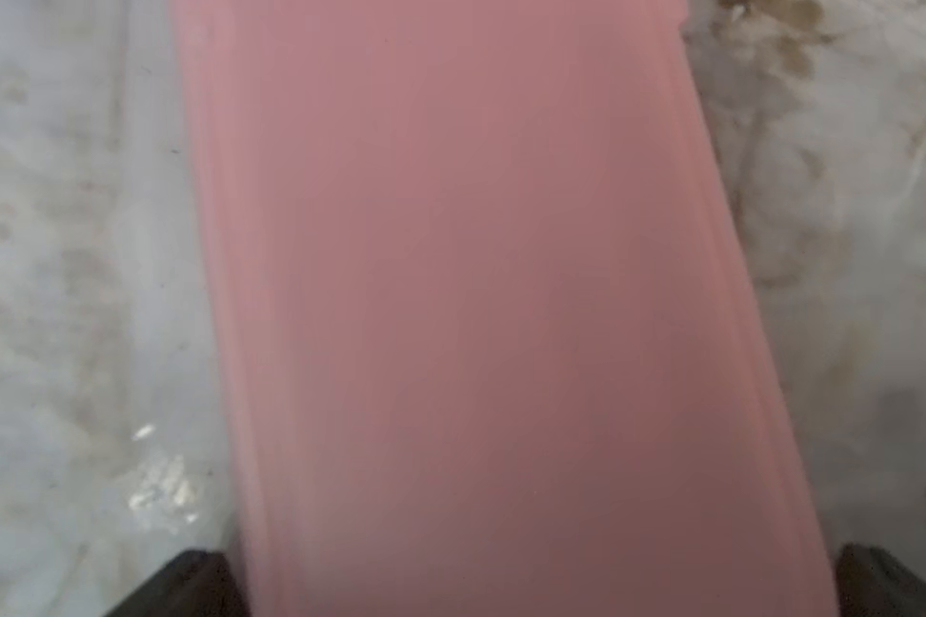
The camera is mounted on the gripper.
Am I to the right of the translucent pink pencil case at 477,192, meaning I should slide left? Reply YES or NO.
YES

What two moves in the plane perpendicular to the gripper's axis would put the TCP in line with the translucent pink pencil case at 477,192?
1.1 centimeters left; 4.3 centimeters up

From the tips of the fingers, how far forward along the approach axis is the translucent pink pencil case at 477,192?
3.6 centimeters

